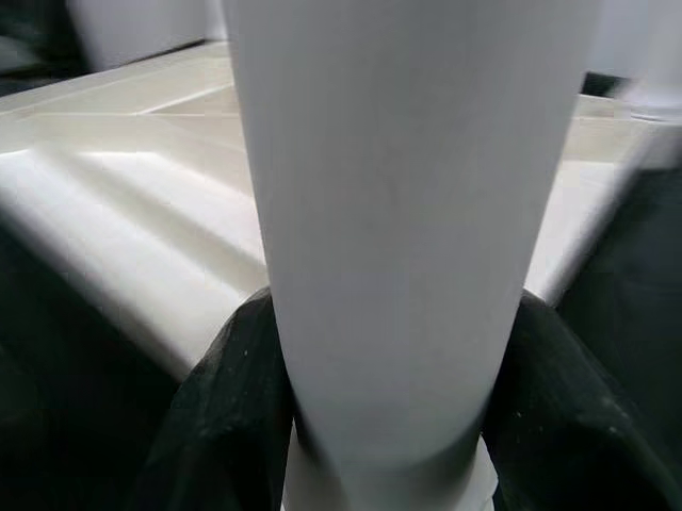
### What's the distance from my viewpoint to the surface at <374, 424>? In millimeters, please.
61mm

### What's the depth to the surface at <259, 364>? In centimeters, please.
6.1cm

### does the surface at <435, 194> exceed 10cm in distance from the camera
No

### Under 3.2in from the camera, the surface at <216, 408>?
Yes

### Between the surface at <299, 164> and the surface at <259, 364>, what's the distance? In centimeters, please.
2.9cm

